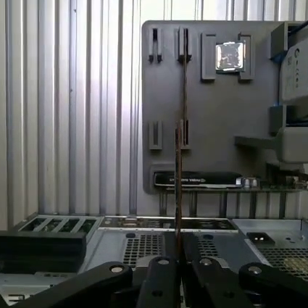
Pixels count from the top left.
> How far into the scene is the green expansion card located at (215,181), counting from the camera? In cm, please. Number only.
29.2
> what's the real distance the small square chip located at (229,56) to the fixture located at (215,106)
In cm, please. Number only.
6.2
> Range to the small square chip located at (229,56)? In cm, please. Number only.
34.3
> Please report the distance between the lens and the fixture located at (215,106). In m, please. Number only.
0.355
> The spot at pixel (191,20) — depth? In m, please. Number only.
0.348
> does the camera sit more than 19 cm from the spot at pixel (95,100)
Yes.
